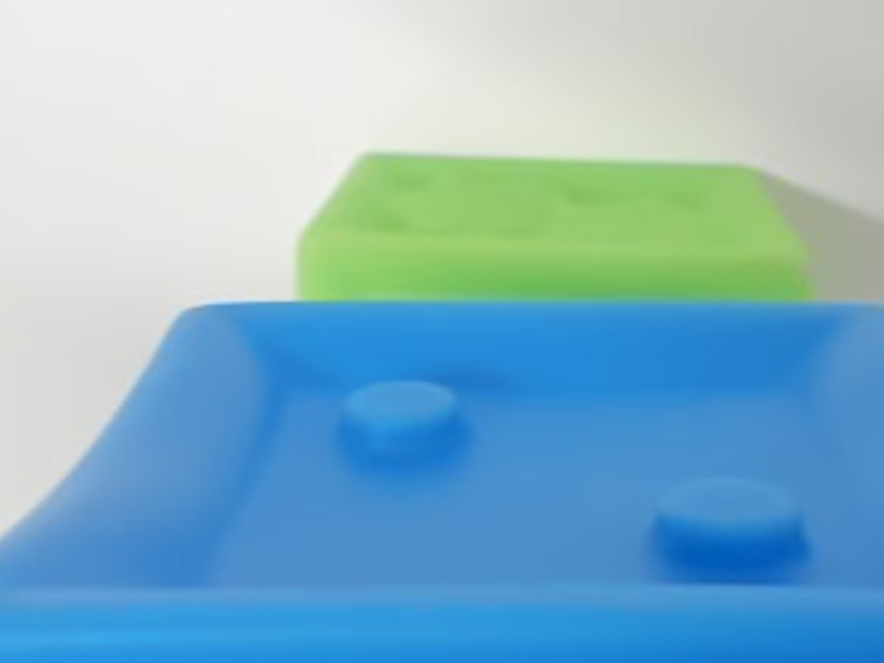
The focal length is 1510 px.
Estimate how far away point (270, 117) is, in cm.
20.3
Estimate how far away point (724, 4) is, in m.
0.20
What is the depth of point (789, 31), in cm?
19.9
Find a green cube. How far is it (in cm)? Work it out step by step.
Pixel: (419, 225)
Endpoints: (312, 226), (790, 229)
Size in pixels = √((790 - 312)² + (229 - 226)²) = 478 px
Real size ≈ 5.3 cm
Depth = focal length × real size / size in pixels = 1510 × 5.3 / 478 = 16.7 cm
